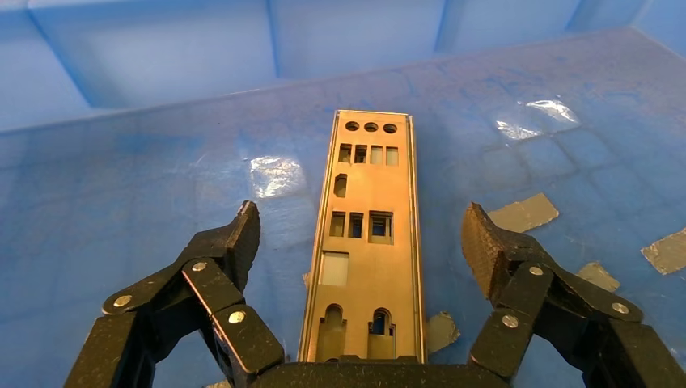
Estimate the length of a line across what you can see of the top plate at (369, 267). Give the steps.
Actual size: about 4.8 cm
Opposite edges: (315, 235), (418, 236)
Apparent size = sqrt((418 - 315)^2 + (236 - 235)^2) = 103 px
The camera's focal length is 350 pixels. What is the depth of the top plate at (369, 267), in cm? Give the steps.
Depth = focal length * actual size / apparent size = 350 * 4.8 / 103 = 16.3 cm
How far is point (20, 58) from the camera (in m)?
0.200
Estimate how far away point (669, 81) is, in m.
0.261
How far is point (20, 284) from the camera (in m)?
0.164
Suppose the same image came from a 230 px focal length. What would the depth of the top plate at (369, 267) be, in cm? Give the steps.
Depth = focal length * actual size / apparent size = 230 * 4.8 / 103 = 10.7 cm
